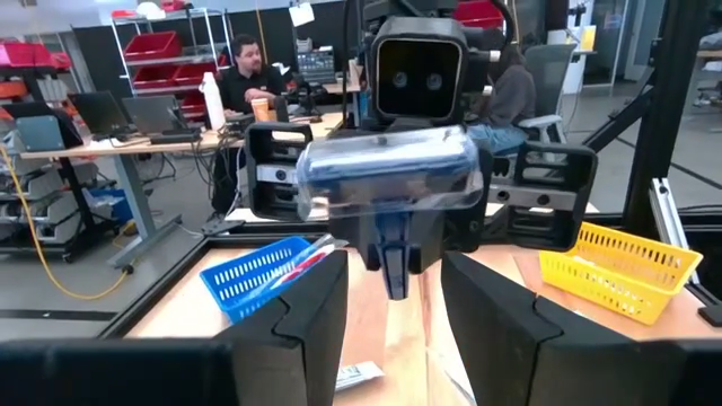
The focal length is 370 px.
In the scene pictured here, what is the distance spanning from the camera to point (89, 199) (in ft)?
8.778

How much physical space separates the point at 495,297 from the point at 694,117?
18.614ft

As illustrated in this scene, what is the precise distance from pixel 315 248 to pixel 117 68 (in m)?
5.299

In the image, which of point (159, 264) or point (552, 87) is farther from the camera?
point (552, 87)

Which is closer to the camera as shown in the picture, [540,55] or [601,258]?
[601,258]

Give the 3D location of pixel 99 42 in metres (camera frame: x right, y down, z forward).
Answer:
(-3.209, -1.992, 4.387)

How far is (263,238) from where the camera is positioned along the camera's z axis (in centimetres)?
65.9

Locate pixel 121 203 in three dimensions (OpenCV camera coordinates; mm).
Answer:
(-1872, -21, 2794)

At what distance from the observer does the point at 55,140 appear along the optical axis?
203.8cm

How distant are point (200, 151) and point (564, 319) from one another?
2116 mm

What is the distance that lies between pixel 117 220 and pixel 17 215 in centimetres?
58.8

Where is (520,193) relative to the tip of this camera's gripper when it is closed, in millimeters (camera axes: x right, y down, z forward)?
(70, -26, 76)

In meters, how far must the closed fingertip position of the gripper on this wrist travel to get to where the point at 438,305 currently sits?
0.394

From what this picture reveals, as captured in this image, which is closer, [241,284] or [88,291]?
[241,284]

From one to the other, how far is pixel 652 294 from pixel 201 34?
16.827 ft

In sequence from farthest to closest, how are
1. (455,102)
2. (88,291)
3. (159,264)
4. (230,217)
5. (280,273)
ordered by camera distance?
(159,264), (88,291), (230,217), (280,273), (455,102)

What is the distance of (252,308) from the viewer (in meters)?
0.437

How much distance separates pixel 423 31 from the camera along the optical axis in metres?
0.182

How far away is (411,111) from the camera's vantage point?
205mm

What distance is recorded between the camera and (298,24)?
14.482ft

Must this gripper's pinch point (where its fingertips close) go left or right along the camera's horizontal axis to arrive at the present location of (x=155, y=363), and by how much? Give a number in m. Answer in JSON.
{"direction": "left", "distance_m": 0.030}

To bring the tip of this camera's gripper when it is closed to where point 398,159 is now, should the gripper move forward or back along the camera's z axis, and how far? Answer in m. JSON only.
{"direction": "back", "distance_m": 0.035}

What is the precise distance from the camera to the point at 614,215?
602mm

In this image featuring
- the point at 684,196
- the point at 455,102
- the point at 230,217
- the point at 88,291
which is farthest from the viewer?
the point at 684,196

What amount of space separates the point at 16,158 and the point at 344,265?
110.74 inches

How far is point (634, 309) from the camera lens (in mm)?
416

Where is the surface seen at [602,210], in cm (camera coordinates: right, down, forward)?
(41.8, 0.7, 63.4)
